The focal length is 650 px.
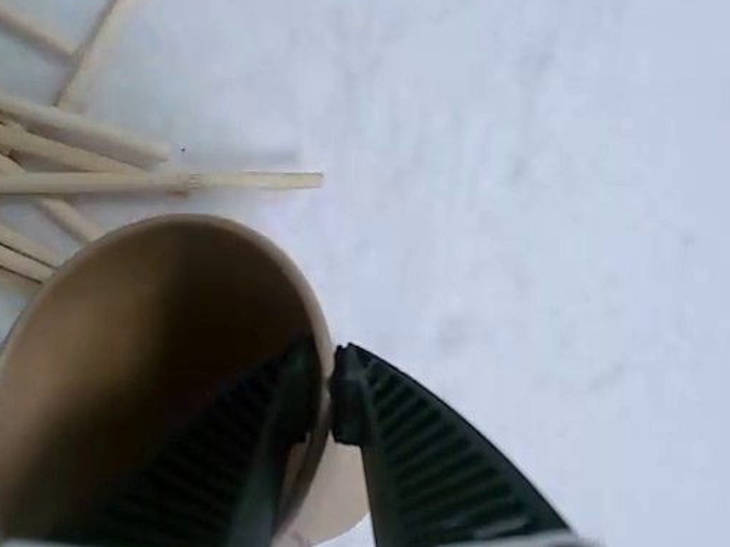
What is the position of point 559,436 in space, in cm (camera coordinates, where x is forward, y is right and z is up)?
(22.6, 6.6, -5.6)

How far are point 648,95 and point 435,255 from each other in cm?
8.6

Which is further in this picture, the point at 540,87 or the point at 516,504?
the point at 540,87

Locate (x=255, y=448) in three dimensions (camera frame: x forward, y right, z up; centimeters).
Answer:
(10.2, -1.7, -2.7)

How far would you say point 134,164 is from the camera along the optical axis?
0.18 meters

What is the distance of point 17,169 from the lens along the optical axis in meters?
0.18

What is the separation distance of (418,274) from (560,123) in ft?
0.21

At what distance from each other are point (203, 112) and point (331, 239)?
2.08 inches

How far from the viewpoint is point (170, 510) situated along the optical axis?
3.45 inches

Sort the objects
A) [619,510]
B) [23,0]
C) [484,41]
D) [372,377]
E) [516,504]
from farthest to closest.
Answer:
[619,510], [484,41], [23,0], [372,377], [516,504]

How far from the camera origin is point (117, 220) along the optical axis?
7.40 inches

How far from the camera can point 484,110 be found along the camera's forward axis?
204 mm

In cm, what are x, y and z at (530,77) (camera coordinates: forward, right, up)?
(20.5, 5.1, 6.1)

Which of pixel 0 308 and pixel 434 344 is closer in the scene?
pixel 0 308

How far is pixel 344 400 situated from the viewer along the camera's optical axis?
12.2 cm

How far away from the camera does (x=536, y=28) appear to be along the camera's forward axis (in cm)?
20.3

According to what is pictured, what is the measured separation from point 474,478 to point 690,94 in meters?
0.17

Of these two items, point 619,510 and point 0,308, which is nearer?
point 0,308

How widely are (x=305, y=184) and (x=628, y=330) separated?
12.0 centimetres

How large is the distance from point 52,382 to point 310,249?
8.2 cm

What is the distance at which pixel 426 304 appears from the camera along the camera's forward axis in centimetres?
21.0

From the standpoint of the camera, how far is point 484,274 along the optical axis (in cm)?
21.2

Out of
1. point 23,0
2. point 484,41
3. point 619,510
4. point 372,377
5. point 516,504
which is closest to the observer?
point 516,504
